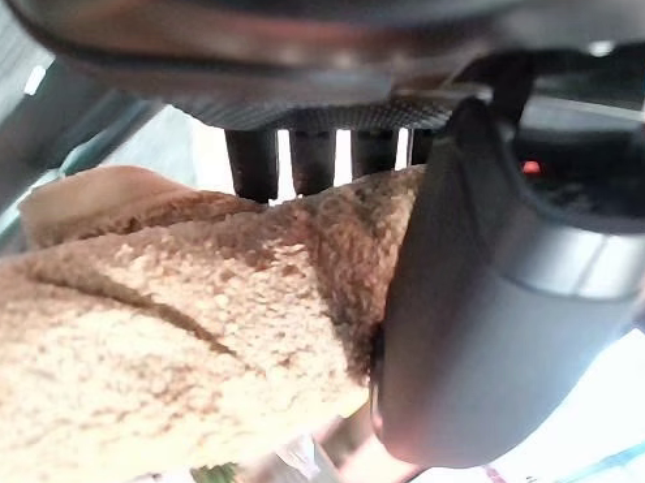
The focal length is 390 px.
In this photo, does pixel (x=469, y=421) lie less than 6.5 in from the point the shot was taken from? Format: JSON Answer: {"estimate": true}
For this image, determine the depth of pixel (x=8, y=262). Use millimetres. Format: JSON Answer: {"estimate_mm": 89}
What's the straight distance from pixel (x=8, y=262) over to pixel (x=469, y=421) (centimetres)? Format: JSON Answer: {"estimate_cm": 10}
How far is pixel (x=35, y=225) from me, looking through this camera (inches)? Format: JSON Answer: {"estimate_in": 4}
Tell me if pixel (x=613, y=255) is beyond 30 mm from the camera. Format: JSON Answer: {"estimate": true}
